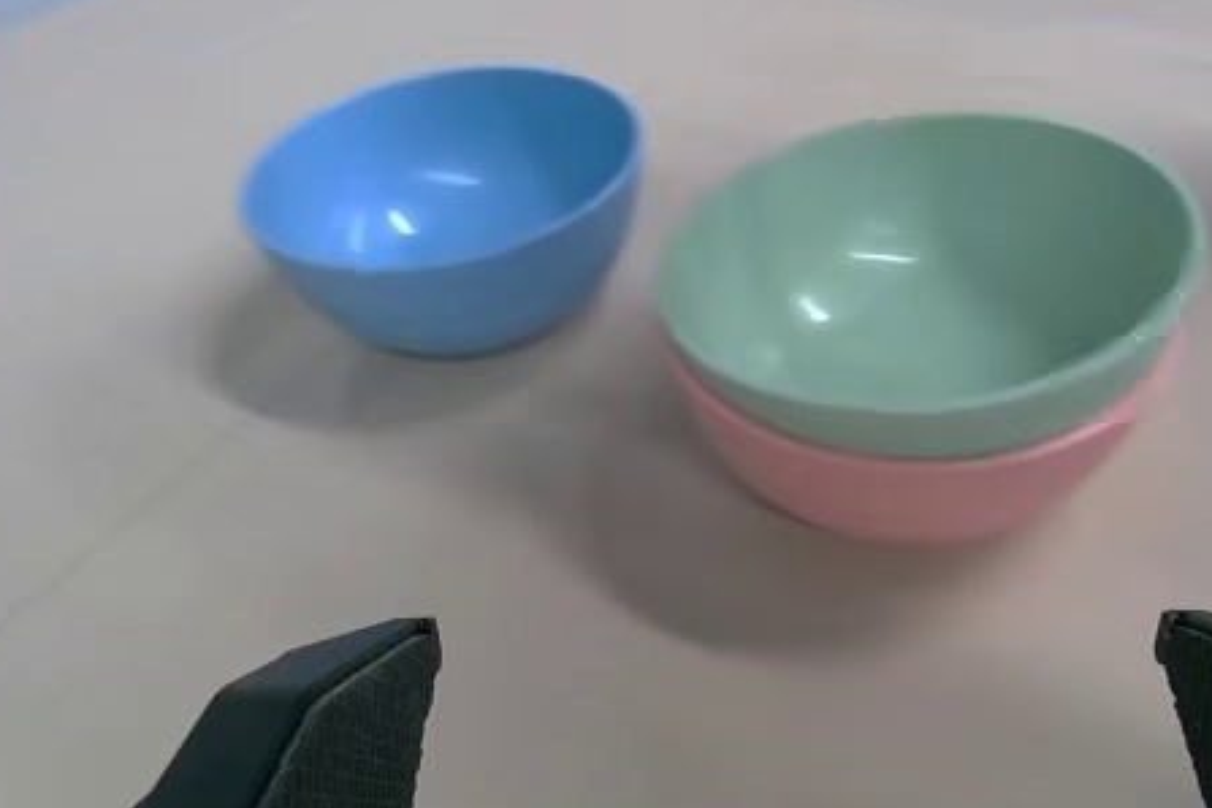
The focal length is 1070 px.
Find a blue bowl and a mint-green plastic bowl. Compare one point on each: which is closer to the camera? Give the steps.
Blue bowl: pixel (446, 212), depth: about 41.0 cm
Mint-green plastic bowl: pixel (928, 283), depth: about 32.8 cm
Comparison: 32.8 < 41.0
Answer: mint-green plastic bowl
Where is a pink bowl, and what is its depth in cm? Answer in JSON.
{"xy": [893, 500], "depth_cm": 25.0}
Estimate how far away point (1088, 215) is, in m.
0.295
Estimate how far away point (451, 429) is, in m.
0.341
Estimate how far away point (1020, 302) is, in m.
0.313
